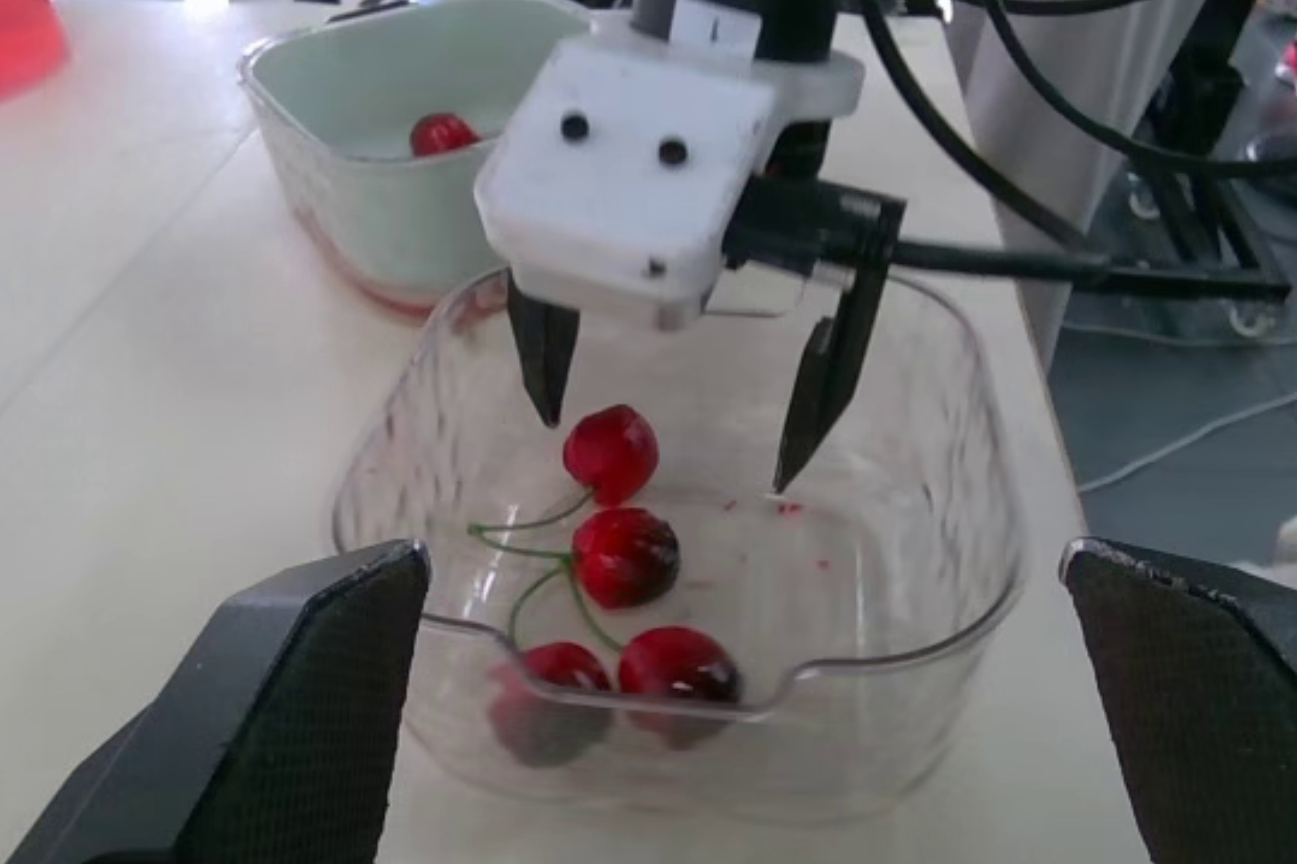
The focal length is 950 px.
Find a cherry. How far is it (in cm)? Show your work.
Location: (607, 451)
Edges: (580, 482), (646, 421)
Size in the image = sqrt((646 - 580)^2 + (482 - 421)^2) = 90 px
True size: about 2.8 cm
Distance = focal length * true size / size in the image = 950 * 2.8 / 90 = 29.6 cm
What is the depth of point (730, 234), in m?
0.18
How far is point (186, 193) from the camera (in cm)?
46.5
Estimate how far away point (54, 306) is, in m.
0.40
